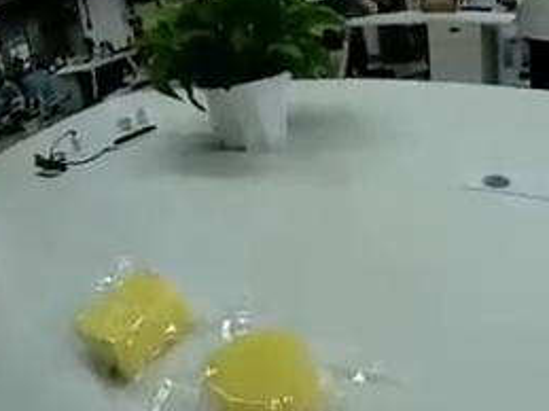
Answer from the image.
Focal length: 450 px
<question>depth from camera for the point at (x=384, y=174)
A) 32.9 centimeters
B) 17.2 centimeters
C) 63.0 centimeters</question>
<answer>C</answer>
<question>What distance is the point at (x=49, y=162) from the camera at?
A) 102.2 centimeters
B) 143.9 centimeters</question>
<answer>A</answer>
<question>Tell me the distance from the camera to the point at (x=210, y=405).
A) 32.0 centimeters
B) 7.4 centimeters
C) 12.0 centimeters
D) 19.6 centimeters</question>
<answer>A</answer>
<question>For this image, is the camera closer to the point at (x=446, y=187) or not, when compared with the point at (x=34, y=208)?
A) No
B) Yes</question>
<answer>B</answer>
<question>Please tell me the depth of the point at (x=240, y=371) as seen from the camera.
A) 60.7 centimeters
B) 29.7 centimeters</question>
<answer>B</answer>
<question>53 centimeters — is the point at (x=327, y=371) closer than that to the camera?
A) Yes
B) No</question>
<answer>A</answer>
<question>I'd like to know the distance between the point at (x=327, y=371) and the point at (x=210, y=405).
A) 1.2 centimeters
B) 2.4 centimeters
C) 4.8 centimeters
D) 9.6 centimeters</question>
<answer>D</answer>
